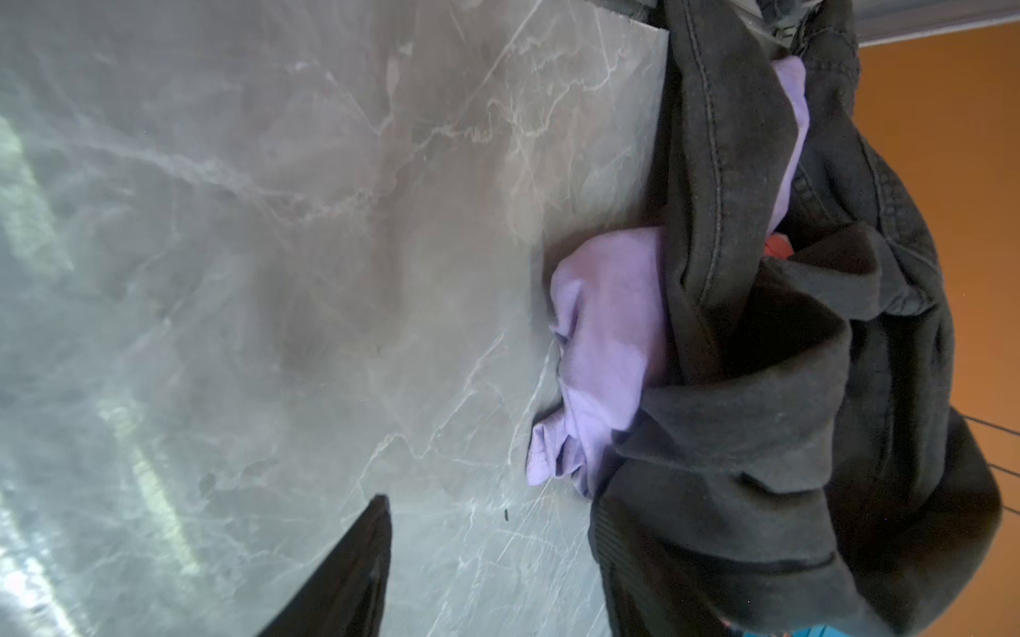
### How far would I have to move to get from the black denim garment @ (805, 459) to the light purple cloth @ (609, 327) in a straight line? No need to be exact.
8 centimetres

